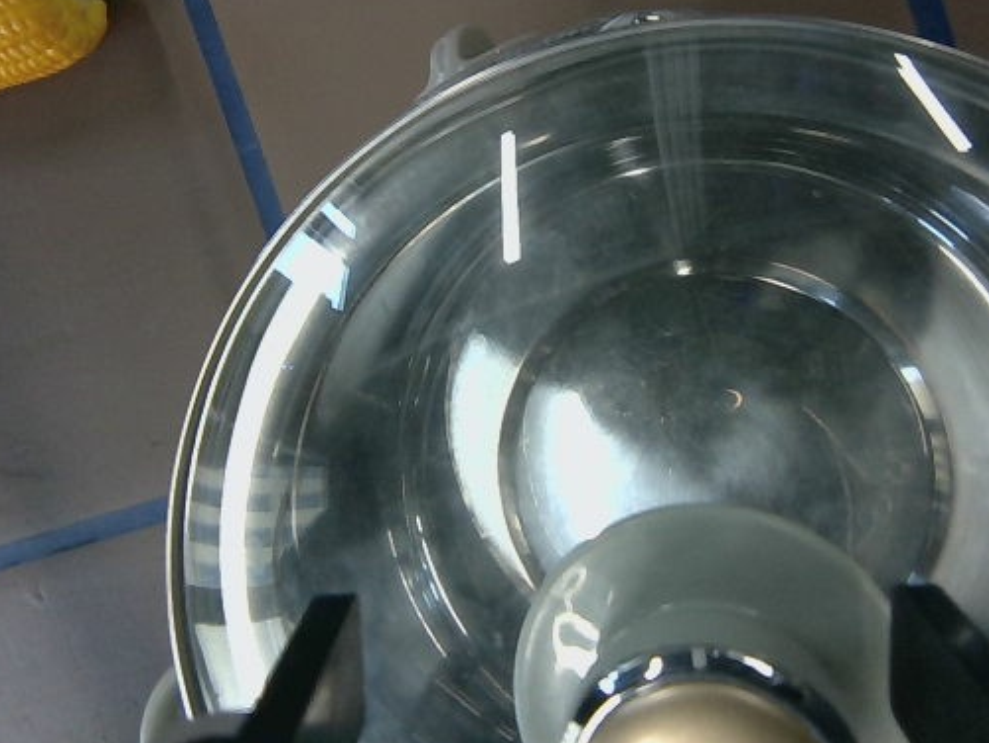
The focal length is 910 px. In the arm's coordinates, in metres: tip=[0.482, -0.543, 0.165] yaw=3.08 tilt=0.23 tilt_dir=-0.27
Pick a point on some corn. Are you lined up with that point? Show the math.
Corn: at (8, 6)
Where the gripper would land: (620, 611)
Offset right in the image ≈ -0.226 m
Offset up in the image ≈ 0.147 m
Image right, in the arm's axes = (cos(yaw), sin(yaw)) = (cos(3.08), sin(3.08)) = (-0.998, 0.062)
Image up, in the arm's axes = (-sin(yaw), cos(yaw)) = (-0.062, -0.998)
Move = offset right × image right + offset up × image up = -0.226 × (-0.998, 0.062) + 0.147 × (-0.062, -0.998) = (0.216, -0.161) m
Goal = tip + move = (0.482, -0.543) + (0.216, -0.161) = (0.698, -0.704) m
Distance to move = √(0.216² + (-0.161)²) = 0.269 m
Lined up (within 0.02 m)? 0.269 ≥ 0.02, so no
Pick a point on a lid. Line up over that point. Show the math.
Lid: at (812, 273)
Where the gripper would land: (620, 611)
Offset right in the image ≈ 0.039 m
Offset up in the image ≈ 0.053 m
Image right, in the arm's axes = (cos(yaw), sin(yaw)) = (cos(3.08), sin(3.08)) = (-0.998, 0.062)
Image up, in the arm's axes = (-sin(yaw), cos(yaw)) = (-0.062, -0.998)
Move = offset right × image right + offset up × image up = 0.039 × (-0.998, 0.062) + 0.053 × (-0.062, -0.998) = (-0.042, -0.050) m
Goal = tip + move = (0.482, -0.543) + (-0.042, -0.050) = (0.440, -0.593) m
Distance to move = √((-0.042)² + (-0.050)²) = 0.065 m
Already lined up (within 0.02 m)? 0.065 ≥ 0.02, so no
